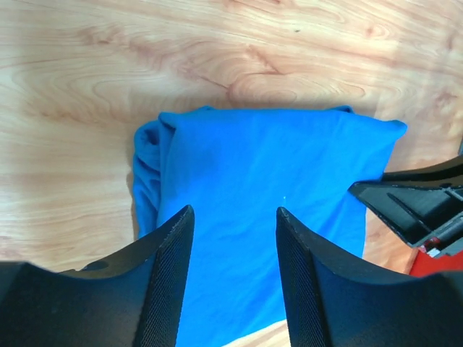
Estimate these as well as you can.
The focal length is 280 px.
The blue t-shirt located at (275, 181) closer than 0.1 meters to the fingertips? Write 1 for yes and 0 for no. 1
